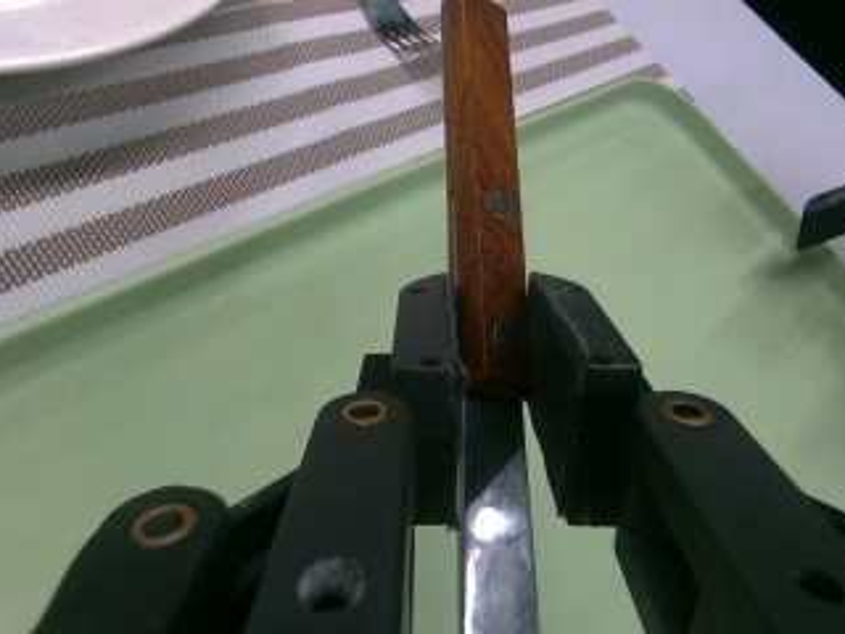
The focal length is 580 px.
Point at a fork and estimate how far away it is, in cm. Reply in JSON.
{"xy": [415, 35], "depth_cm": 26.3}
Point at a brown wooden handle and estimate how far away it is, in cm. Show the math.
Pixel: (481, 173)
Edges: (450, 199), (518, 196)
Size in pixels = sqrt((518 - 450)**2 + (199 - 196)**2) = 68 px
Actual size ~ 1.3 cm
Distance from the camera = focal length * actual size / size in pixels = 580 * 1.3 / 68 = 11.1 cm
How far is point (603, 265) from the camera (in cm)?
23.6
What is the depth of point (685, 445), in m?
0.066
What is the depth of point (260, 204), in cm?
18.9
